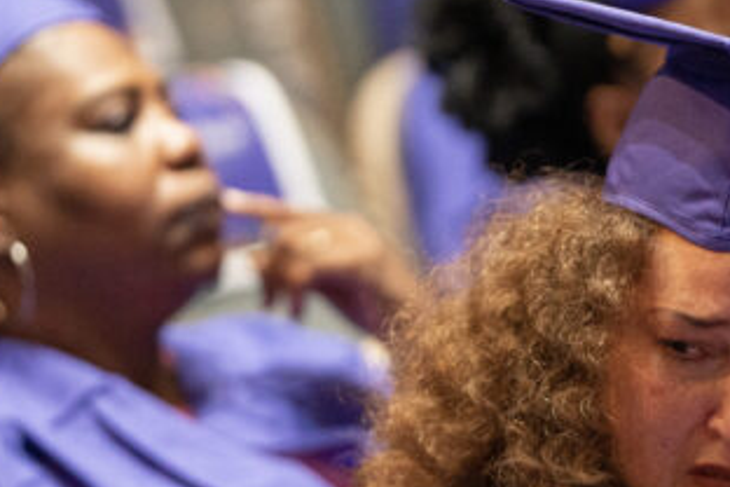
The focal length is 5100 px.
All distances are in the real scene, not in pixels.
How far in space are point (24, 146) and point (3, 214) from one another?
0.08 m

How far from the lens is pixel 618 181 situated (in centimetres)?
397

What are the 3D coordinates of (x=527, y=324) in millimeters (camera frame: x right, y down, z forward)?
(128, 63, 4007)

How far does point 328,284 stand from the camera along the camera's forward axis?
6.20 m

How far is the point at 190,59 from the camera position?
9.11m

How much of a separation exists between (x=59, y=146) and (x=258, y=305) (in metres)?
1.40

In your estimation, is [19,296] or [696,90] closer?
[696,90]

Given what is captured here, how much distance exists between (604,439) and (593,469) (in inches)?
1.7

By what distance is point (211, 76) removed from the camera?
7826 millimetres

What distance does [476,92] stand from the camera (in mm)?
6903

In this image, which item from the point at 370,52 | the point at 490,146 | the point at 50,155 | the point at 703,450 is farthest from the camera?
the point at 370,52

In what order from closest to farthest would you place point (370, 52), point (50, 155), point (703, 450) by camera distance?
1. point (703, 450)
2. point (50, 155)
3. point (370, 52)

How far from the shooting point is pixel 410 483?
4011 millimetres

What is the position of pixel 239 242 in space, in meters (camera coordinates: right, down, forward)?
(-0.18, 0.00, 7.16)

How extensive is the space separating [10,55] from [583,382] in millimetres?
1837

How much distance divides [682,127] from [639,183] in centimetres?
7

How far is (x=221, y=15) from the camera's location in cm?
936

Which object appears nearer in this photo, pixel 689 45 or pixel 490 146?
pixel 689 45

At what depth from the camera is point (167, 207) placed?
221 inches

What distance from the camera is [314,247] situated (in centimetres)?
617

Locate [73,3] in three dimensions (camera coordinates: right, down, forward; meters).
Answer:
(-0.33, -0.28, 5.86)

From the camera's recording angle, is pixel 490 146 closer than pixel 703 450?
No

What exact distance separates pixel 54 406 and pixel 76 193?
27cm
